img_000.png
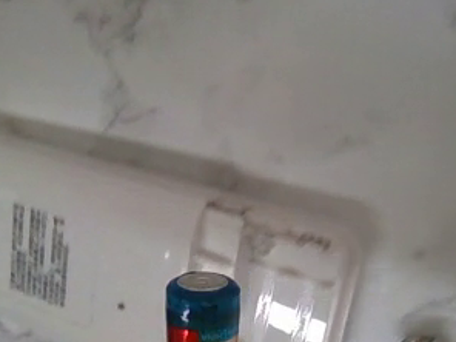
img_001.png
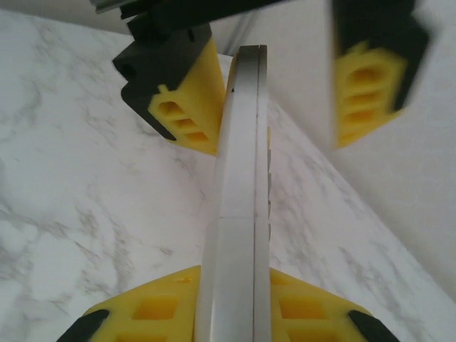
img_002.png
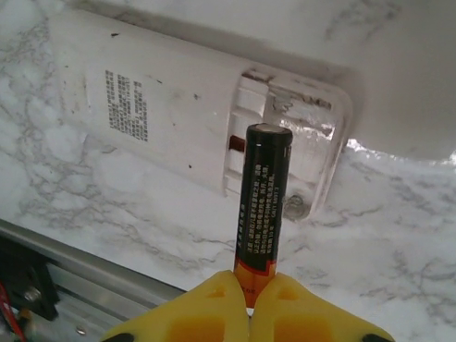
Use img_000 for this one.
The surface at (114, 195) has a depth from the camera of 0.152 m.
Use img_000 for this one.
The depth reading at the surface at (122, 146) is 0.169 m.
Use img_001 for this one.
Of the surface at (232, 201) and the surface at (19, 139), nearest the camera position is the surface at (232, 201).
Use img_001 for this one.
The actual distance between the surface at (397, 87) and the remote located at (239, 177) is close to 0.063 m.
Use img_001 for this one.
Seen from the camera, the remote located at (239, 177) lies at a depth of 0.079 m.
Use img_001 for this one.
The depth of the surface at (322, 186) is 0.522 m.
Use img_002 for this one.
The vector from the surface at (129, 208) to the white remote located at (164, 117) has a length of 0.085 m.
